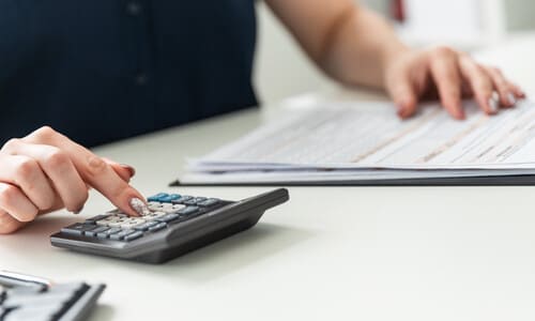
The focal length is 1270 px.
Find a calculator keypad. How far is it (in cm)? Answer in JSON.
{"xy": [149, 220], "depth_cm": 95.4}
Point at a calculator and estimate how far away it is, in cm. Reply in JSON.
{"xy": [166, 227], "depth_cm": 93.2}
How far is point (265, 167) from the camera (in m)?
1.175
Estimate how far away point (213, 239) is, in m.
0.963
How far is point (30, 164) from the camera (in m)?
1.008
